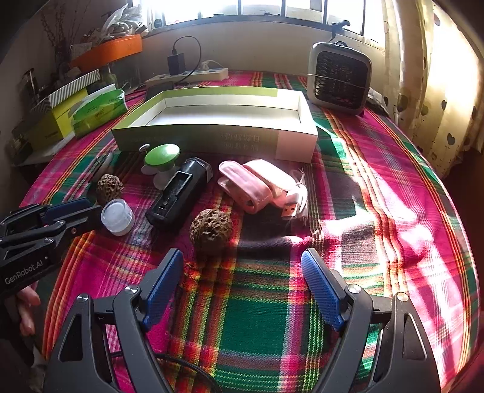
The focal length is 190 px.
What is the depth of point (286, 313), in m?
0.096
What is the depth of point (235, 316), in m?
0.096
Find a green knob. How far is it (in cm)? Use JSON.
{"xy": [162, 157], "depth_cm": 14.6}
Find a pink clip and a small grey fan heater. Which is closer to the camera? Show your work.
Pink clip: pixel (247, 190), depth ≈ 13.2 cm
Small grey fan heater: pixel (338, 70), depth ≈ 22.7 cm
Compare the depths: 13.2 < 22.7
Closer: pink clip
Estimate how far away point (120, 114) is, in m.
0.306
